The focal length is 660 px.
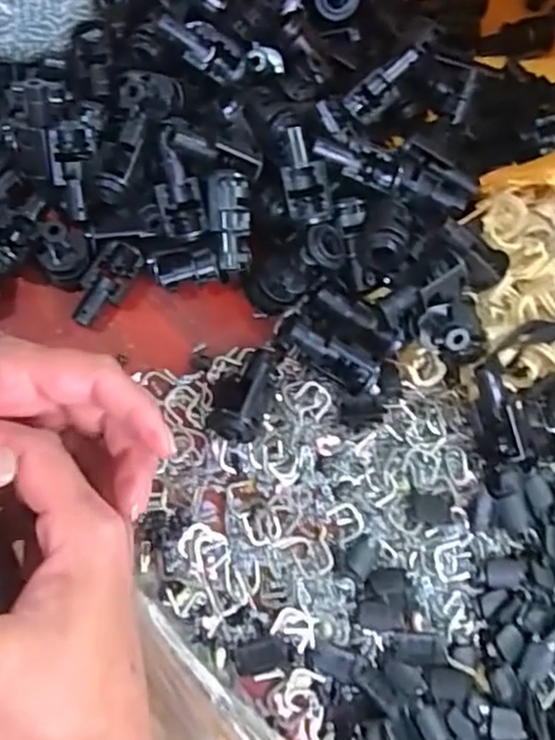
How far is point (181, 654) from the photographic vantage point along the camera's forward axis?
1.067ft

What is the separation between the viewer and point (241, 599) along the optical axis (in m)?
0.342

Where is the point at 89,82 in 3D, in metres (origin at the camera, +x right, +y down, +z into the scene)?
(-0.114, -0.174, 0.369)

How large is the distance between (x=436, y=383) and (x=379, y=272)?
0.243ft

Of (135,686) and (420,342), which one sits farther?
(420,342)

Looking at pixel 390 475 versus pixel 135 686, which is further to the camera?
pixel 390 475

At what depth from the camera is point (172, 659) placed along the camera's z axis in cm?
32.2

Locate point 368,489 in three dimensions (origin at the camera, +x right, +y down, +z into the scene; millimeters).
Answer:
(47, 60, 364)

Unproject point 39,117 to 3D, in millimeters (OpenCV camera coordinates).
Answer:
(-131, -140, 339)

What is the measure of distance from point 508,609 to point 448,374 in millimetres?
124

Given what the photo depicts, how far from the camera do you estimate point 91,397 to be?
232 mm

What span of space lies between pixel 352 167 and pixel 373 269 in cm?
5.9

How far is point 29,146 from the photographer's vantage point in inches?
13.53

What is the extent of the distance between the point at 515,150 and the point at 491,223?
63 millimetres

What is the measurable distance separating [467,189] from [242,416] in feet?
0.650

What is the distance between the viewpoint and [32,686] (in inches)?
7.75

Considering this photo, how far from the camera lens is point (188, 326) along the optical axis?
1.262 ft

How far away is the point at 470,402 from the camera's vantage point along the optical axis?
1.277ft

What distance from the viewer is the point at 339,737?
1.085 feet

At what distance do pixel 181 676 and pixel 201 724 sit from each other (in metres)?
0.021

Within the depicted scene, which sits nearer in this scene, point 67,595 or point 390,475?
point 67,595
